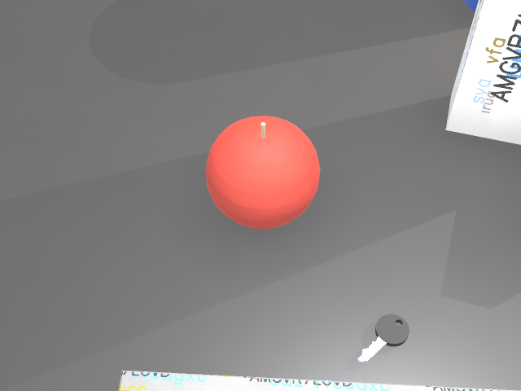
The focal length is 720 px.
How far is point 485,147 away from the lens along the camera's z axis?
0.488m

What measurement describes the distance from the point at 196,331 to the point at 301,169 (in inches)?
4.28

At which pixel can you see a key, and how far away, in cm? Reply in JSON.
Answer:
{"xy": [387, 336], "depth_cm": 39.6}

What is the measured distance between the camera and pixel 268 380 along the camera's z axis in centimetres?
31.1

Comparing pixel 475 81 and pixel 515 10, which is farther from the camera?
pixel 475 81

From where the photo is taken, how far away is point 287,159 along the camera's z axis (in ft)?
1.322

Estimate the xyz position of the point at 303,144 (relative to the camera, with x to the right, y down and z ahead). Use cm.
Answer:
(2.5, -2.9, 41.3)

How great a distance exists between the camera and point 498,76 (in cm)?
45.1

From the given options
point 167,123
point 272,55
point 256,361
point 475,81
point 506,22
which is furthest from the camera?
point 272,55

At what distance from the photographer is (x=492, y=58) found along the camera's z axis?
442 mm

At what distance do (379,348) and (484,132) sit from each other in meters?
0.182

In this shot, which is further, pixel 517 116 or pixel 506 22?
pixel 517 116

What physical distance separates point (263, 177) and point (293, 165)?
0.061 ft

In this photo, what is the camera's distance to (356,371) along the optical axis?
0.387 metres

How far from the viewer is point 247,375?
1.264 ft

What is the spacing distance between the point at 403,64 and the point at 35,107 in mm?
271

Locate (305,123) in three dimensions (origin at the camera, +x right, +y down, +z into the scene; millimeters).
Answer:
(32, -50, 502)

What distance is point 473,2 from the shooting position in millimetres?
575
